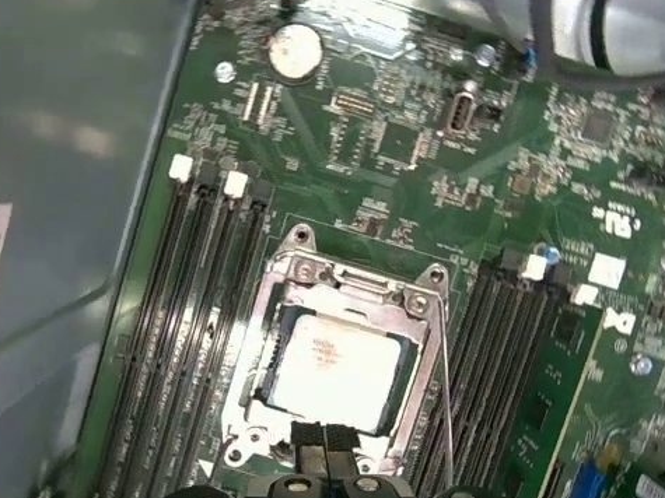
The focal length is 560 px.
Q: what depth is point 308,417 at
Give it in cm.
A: 22.3
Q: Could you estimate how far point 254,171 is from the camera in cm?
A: 21.7
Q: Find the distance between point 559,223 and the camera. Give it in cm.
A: 23.0
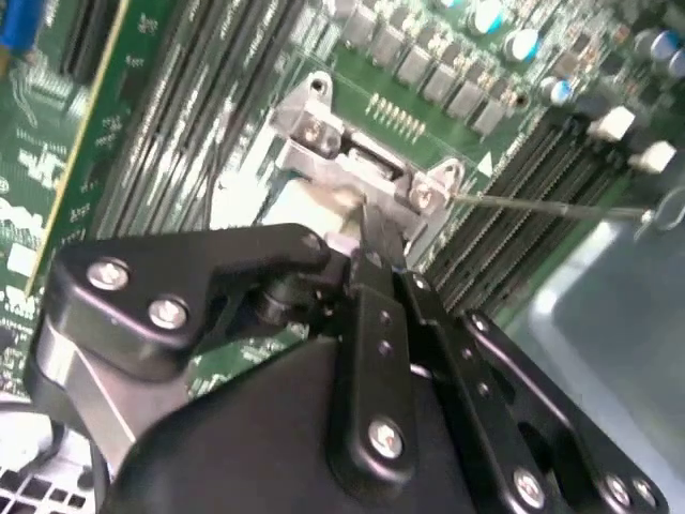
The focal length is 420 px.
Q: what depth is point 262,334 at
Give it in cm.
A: 10.9
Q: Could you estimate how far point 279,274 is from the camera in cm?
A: 10.4
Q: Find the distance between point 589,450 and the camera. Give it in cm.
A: 8.6
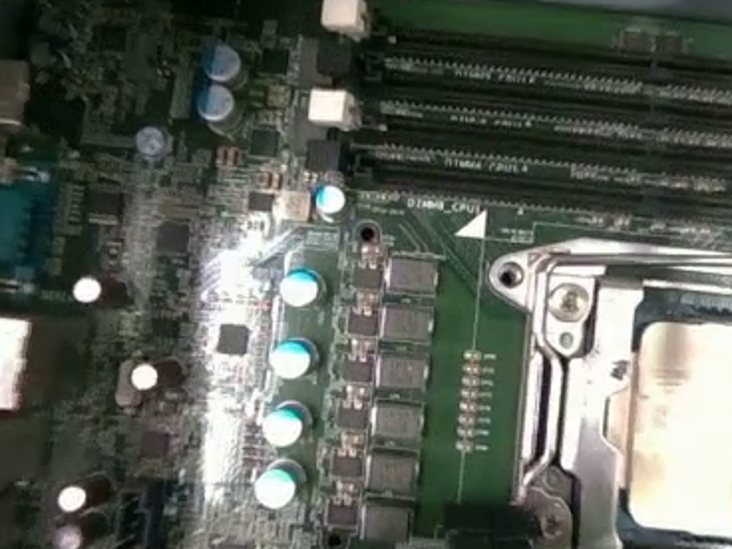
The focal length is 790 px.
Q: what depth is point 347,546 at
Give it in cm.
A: 17.4
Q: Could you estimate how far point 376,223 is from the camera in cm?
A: 17.7
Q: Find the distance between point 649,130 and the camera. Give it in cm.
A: 17.2
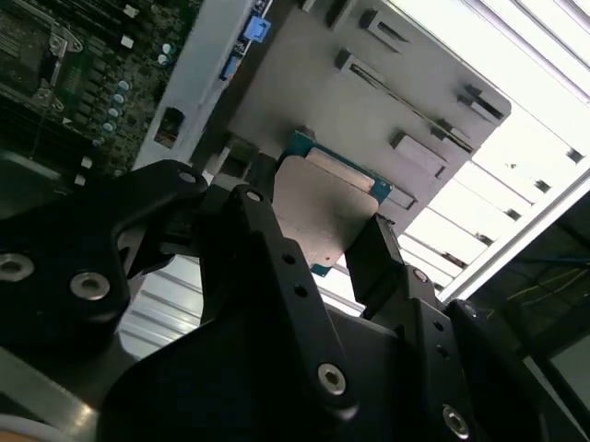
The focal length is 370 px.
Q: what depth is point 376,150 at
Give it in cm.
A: 34.8
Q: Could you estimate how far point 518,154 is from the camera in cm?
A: 35.9
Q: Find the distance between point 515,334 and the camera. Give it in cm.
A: 142.9
